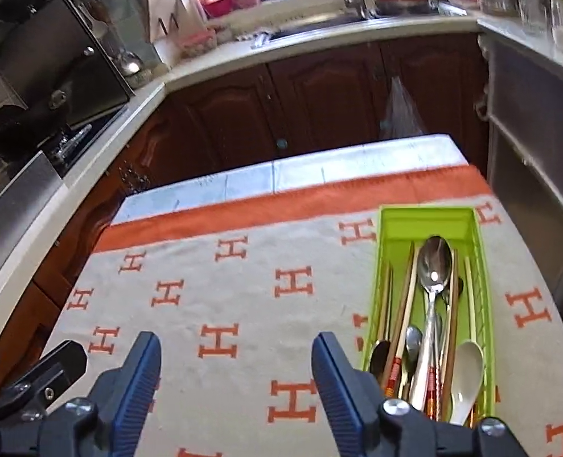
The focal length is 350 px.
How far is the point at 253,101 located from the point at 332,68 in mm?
283

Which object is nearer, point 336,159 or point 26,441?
point 26,441

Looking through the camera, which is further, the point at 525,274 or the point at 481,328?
the point at 525,274

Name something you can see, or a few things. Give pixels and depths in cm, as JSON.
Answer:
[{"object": "steel spoon", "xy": [432, 266], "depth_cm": 34.2}, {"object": "lime green utensil tray", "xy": [389, 231], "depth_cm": 41.3}, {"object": "white ceramic spoon", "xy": [465, 377], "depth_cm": 25.6}]

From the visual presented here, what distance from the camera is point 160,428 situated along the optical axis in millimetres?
301

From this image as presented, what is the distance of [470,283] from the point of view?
1.096 ft

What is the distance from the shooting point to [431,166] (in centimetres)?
51.9

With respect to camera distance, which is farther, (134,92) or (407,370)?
(134,92)

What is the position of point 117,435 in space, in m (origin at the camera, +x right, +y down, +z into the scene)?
(-0.040, 0.052, 0.068)

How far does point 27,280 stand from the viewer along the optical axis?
45.7 centimetres

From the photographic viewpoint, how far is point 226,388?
325 mm

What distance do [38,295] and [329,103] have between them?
3.260ft

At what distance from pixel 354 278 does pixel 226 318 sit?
0.513 ft

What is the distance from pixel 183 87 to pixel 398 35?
0.719 metres

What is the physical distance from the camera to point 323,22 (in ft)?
3.905

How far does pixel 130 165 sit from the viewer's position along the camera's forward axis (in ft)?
2.749

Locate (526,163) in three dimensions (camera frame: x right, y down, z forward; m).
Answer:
(0.668, -0.182, 0.762)

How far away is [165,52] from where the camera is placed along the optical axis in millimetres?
1180
